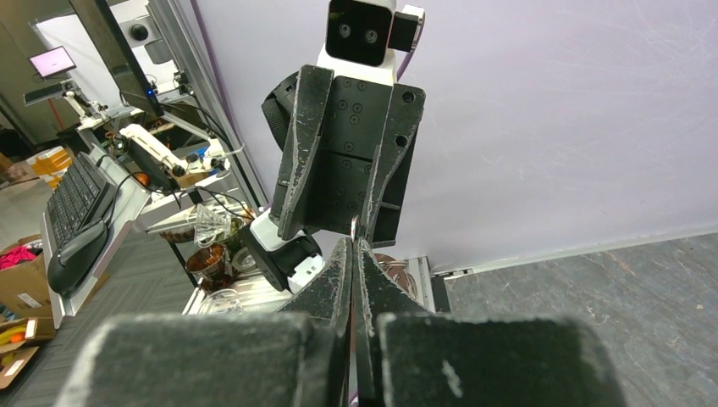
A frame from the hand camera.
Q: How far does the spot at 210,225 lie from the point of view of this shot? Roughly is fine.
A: 94 centimeters
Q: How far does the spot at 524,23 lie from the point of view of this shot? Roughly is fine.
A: 55 centimeters
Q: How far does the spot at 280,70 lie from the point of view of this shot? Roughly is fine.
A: 60 centimeters
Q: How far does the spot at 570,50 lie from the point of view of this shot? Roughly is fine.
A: 57 centimeters
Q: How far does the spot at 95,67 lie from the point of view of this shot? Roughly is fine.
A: 357 centimeters
